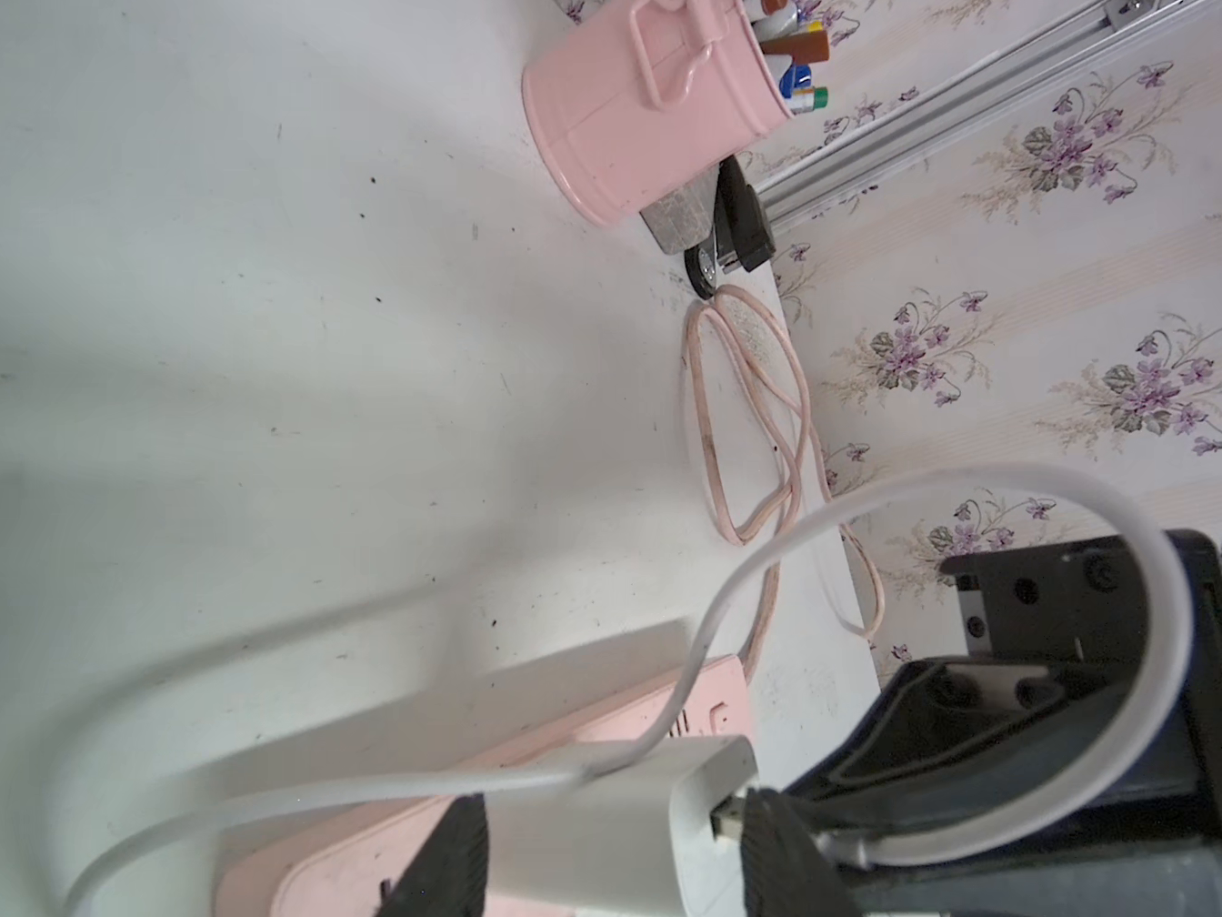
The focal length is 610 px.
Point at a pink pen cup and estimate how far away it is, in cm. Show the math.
Position in the image: (652, 93)
Opposite edges: (538, 150), (749, 22)
Size in pixels = √((749 - 538)² + (150 - 22)²) = 247 px
Actual size ≈ 11.4 cm
Depth = focal length · actual size / size in pixels = 610 · 11.4 / 247 = 28.2 cm
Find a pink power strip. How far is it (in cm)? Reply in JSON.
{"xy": [295, 904], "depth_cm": 11.8}
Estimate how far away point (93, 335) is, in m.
0.136
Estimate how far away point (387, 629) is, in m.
0.178
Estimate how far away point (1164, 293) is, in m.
0.569
